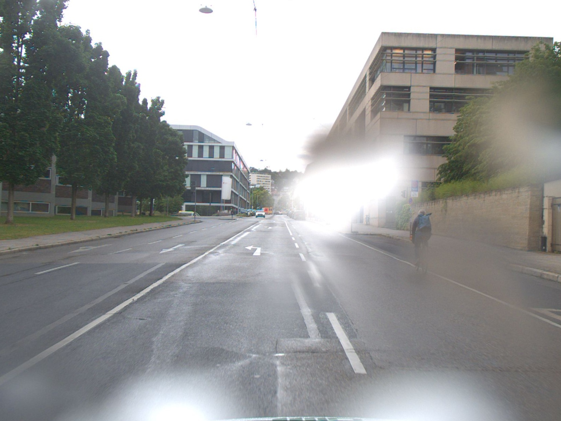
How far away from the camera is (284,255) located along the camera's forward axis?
18.8 meters

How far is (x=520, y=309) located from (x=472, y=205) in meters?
21.6

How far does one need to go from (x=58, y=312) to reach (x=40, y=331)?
4.22 feet

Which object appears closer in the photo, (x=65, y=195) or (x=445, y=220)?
(x=445, y=220)

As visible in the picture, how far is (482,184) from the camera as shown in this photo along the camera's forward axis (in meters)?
29.7

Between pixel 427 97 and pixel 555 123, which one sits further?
pixel 427 97

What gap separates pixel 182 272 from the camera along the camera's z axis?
13.4 metres

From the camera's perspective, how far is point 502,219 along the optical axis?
25.7 metres

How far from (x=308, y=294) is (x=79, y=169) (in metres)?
37.6

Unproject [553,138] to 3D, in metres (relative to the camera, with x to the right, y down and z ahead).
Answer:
(12.54, -3.18, 25.86)

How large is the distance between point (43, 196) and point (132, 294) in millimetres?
43279

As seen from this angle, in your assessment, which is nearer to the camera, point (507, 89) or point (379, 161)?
point (507, 89)

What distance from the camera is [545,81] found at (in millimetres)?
29472

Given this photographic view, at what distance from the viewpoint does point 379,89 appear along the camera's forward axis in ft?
183

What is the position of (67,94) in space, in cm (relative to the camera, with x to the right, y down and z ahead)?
(-1657, -858, 4428)

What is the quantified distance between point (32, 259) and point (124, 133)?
130ft

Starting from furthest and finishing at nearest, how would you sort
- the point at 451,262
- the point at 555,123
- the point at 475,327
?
the point at 555,123 → the point at 451,262 → the point at 475,327

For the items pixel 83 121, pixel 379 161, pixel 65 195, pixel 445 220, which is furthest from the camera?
pixel 65 195

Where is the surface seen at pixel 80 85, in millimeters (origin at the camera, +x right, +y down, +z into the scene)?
(-15253, -9060, 43306)

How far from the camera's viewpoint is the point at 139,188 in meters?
64.8

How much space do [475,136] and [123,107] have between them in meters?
28.5

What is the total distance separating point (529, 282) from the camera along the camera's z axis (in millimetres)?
13505

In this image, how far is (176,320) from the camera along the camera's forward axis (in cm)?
793
